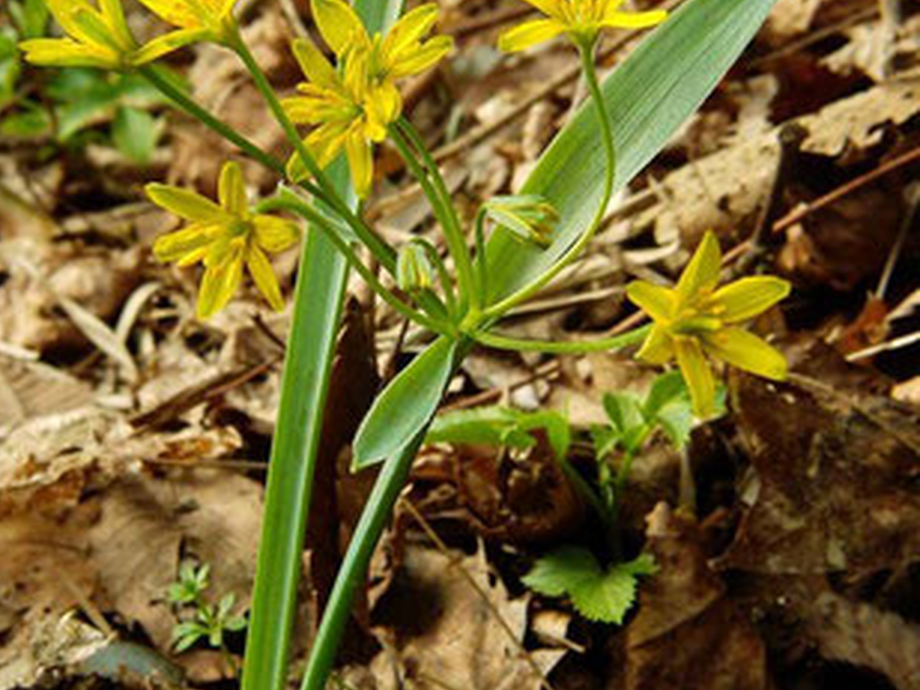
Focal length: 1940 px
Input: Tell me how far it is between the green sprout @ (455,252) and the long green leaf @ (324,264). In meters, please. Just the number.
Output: 0.03
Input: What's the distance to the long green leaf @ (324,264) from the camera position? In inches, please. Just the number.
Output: 10
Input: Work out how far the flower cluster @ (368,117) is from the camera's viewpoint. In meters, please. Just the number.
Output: 0.23
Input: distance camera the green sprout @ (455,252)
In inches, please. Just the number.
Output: 10
